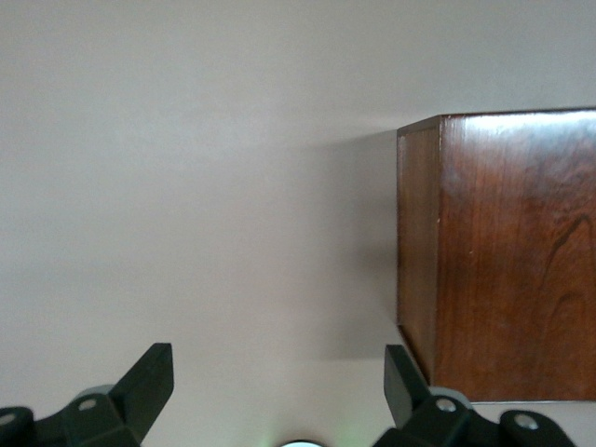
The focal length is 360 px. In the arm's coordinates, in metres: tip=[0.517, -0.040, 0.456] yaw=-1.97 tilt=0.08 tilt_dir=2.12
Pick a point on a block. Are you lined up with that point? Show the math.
Block: at (497, 186)
Spot straight below the gripper: (307, 223)
Offset right in the image ≈ 0.213 m
Offset up in the image ≈ 0.067 m
Image right, in the arm's axes = (cos(yaw), sin(yaw)) = (cos(-1.97), sin(-1.97)) = (-0.389, -0.921)
Image up, in the arm's axes = (-sin(yaw), cos(yaw)) = (0.921, -0.389)
Move = offset right · image right + offset up · image up = 0.213 · (-0.389, -0.921) + 0.067 · (0.921, -0.389) = (-0.021, -0.222) m
Goal = tip + move = (0.517, -0.040) + (-0.021, -0.222) = (0.496, -0.262) m
Length of the move = √((-0.021)² + (-0.222)²) = 0.223 m
Lined up (within 0.02 m)? 0.223 ≥ 0.02, so no
